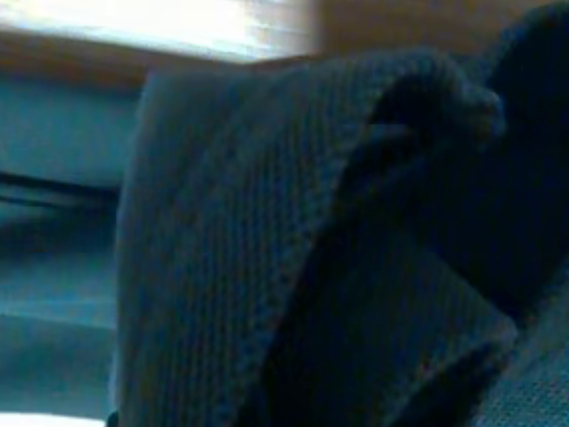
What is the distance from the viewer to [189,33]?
164 millimetres

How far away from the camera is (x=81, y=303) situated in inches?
6.84

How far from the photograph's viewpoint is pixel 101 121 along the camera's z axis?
0.16 metres

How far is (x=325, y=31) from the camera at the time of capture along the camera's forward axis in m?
0.16

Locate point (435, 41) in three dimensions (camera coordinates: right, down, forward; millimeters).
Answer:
(35, -41, 164)

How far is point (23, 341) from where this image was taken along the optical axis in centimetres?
18.7

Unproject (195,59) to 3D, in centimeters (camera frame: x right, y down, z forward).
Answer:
(-2.3, -4.0, 16.6)

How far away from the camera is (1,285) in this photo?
16.3 centimetres

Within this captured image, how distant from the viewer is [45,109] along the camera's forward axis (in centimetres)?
16.0

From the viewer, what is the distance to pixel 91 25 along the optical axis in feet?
0.54

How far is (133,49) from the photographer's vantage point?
0.17 meters
